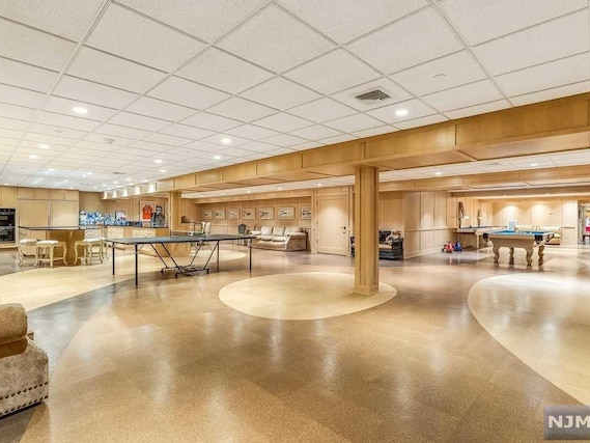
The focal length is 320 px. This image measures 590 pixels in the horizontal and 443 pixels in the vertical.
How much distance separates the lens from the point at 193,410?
7.56 feet

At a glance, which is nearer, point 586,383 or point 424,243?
point 586,383

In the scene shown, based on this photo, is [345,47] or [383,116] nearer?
[345,47]

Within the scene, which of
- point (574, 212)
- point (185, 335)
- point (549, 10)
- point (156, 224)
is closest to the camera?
point (549, 10)

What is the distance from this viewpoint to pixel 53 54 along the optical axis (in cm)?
263

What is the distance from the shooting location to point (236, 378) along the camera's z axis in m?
2.77

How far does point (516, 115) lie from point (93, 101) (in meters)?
4.91

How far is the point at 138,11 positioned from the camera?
6.84ft

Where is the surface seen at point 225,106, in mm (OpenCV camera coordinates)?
(-822, -1360, 3819)

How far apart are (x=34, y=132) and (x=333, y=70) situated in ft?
15.8

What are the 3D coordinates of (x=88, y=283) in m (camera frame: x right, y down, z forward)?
(-4.19, 1.26, 6.55)

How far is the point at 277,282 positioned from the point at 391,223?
613cm

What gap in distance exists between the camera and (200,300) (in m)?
5.38

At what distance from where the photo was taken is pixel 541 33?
2.31m

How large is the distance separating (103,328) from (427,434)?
3.72 meters

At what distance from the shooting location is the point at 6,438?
2.00 metres

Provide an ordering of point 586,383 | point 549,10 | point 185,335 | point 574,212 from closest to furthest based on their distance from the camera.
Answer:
1. point 549,10
2. point 586,383
3. point 185,335
4. point 574,212

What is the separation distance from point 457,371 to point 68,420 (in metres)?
3.07

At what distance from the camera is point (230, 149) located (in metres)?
6.15

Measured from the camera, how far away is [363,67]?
9.42 feet

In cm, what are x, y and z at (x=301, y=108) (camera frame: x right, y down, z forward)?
(7, -136, 389)

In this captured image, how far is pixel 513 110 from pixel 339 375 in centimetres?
360

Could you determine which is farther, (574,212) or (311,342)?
(574,212)
